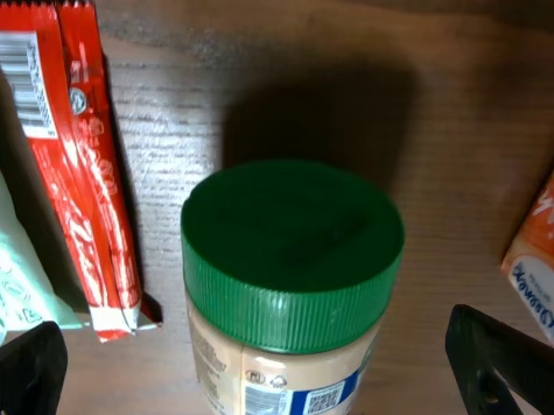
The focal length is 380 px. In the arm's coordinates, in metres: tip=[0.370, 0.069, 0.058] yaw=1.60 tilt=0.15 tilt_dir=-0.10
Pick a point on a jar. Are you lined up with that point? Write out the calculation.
Jar: at (294, 234)
Where the gripper would land: (245, 331)
Offset right in the picture ≈ 0.014 m
Offset up in the picture ≈ 0.018 m
Picture right, in the arm's axes = (cos(yaw), sin(yaw)) = (cos(1.60), sin(1.60)) = (-0.029, 1.000)
Picture up, in the arm's axes = (-sin(yaw), cos(yaw)) = (-1.000, -0.029)
Move = offset right · picture right + offset up · picture up = 0.014 · (-0.029, 1.000) + 0.018 · (-1.000, -0.029) = (-0.018, 0.013) m
Target = tip + move = (0.370, 0.069) + (-0.018, 0.013) = (0.352, 0.082) m
Distance to move = √((-0.018)² + 0.013²) = 0.022 m
Lined up (within 0.02 m)? 0.022 ≥ 0.02, so no
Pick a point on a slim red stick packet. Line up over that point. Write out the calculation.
Slim red stick packet: at (43, 35)
Where the gripper would land: (245, 331)
Offset right in the picture ≈ -0.062 m
Offset up in the picture ≈ 0.063 m
Picture right, in the arm's axes = (cos(yaw), sin(yaw)) = (cos(1.60), sin(1.60)) = (-0.029, 1.000)
Picture up, in the arm's axes = (-sin(yaw), cos(yaw)) = (-1.000, -0.029)
Move = offset right · picture right + offset up · picture up = -0.062 · (-0.029, 1.000) + 0.063 · (-1.000, -0.029) = (-0.061, -0.064) m
Target = tip + move = (0.370, 0.069) + (-0.061, -0.064) = (0.309, 0.005) m
Distance to move = √((-0.061)² + (-0.064)²) = 0.088 m
Already lined up (within 0.02 m)? 0.088 ≥ 0.02, so no
